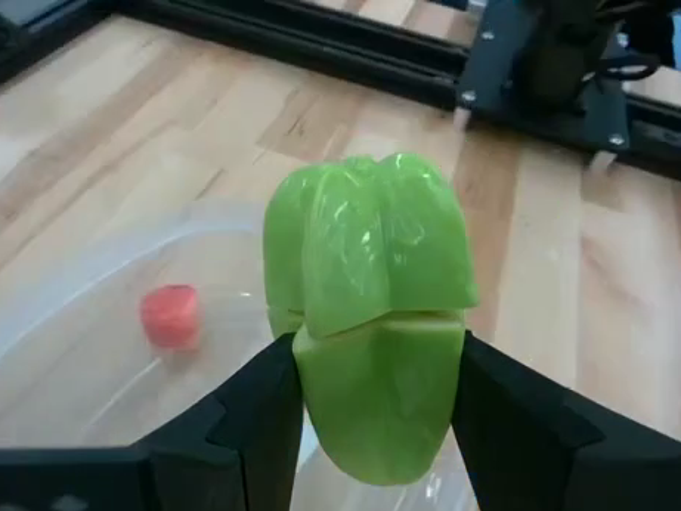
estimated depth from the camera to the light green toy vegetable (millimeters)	91
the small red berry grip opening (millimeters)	25
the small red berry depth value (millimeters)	205
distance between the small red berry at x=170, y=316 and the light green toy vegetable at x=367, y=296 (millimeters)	137
